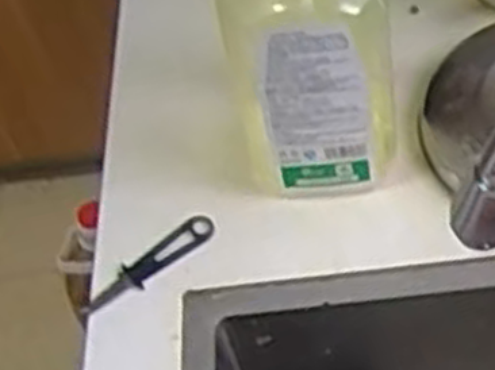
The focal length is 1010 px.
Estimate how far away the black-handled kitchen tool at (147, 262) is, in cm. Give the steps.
Edges: (81, 315), (212, 221)
True span across the view ≈ 12.5 cm
Span in the image = √((212 − 81)² + (315 − 221)²) = 161 px
Depth = focal length × true span / span in the image = 1010 × 12.5 / 161 = 78.4 cm
